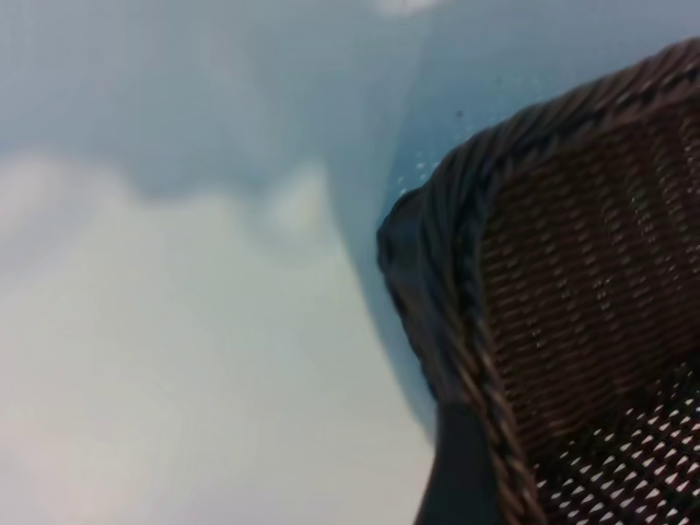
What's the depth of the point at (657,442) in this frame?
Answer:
Roughly 13.1 inches.
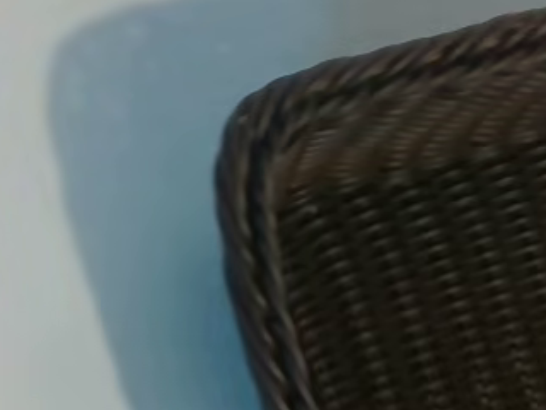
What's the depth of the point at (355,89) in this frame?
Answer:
Roughly 11.1 inches.
